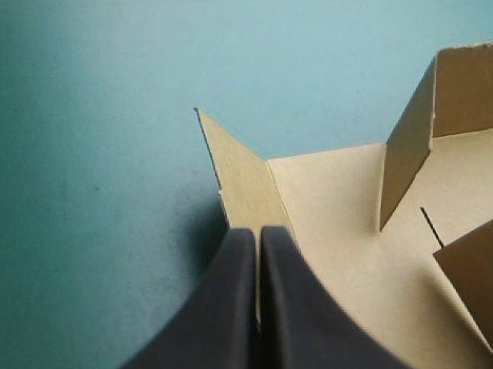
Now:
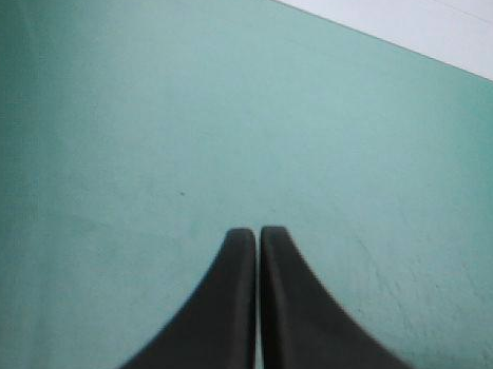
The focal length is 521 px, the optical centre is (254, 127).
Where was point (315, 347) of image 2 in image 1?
on the gripper
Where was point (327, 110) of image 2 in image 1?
[238, 56]
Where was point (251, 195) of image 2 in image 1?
[171, 164]
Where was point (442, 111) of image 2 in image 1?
[364, 12]
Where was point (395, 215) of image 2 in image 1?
[326, 132]
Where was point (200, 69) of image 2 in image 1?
[96, 63]
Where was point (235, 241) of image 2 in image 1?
on the gripper
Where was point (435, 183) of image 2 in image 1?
[366, 87]
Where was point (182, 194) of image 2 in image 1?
[99, 187]
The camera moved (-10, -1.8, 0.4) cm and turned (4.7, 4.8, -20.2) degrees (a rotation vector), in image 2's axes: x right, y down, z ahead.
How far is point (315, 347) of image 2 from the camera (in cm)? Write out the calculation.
Same point in image 1: it moves with the camera, so can't triangulate
Depth by eye ~ 7.1 cm
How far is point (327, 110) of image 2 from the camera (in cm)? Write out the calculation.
Same point in image 1: (238, 56)
Lens distortion: small
Without the rotation = (238, 56) rotated by (-4.7, -4.8, 20.2) degrees = (213, 89)
Disparity in x = 213 - 327 = -114 px
Pixels from centre = 213 - 254 = -41 px
Depth = (focal length * move right - pixels from centre * move ahead) / disparity = (521 * (-10) - (-41) * 0.4) / (-114) = (-5210 - (-16.4)) / (-114) = -5193.6 / (-114) = 45.6 cm
